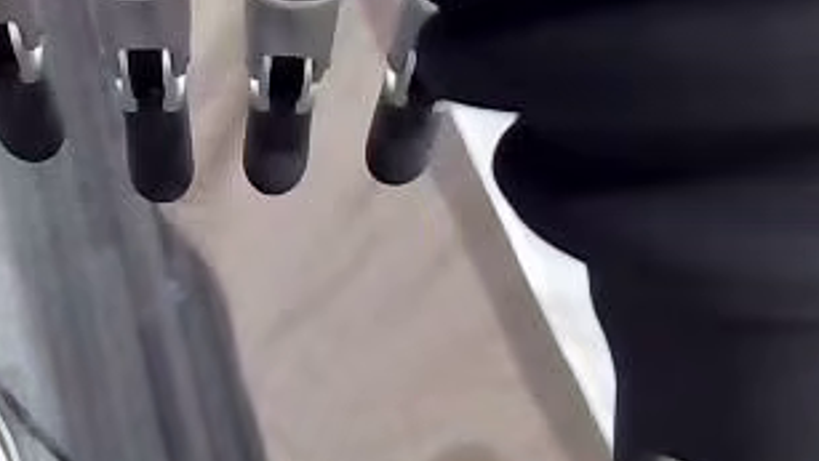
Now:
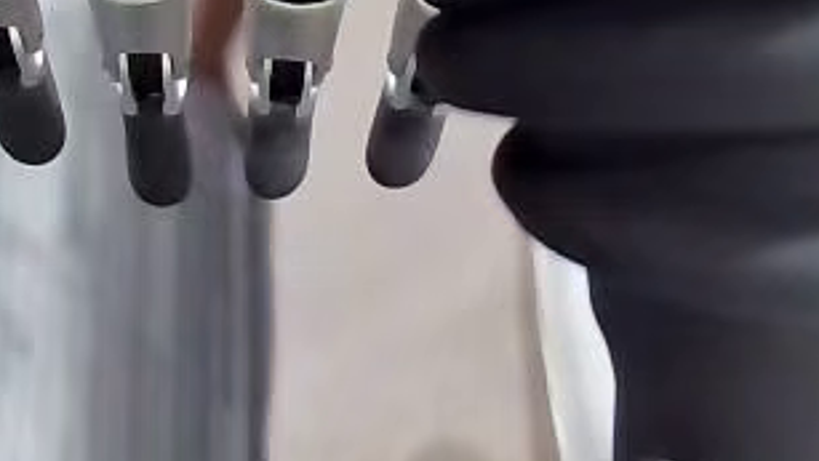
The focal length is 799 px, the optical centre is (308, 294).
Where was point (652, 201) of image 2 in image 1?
on the gripper
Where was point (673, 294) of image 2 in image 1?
on the gripper
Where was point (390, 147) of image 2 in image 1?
on the gripper
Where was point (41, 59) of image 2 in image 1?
on the gripper
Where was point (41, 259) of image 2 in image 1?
out of view
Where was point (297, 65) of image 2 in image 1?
on the gripper
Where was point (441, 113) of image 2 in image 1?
on the gripper
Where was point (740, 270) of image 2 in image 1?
on the gripper
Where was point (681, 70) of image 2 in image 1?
on the gripper
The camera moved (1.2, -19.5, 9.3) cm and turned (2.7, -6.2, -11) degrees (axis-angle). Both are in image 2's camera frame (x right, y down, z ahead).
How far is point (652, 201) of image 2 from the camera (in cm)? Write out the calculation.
Same point in image 1: it moves with the camera, so can't triangulate
Depth by eye ≈ 6.0 cm
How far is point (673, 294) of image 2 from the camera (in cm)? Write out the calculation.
Same point in image 1: it moves with the camera, so can't triangulate
Depth by eye ≈ 6.2 cm
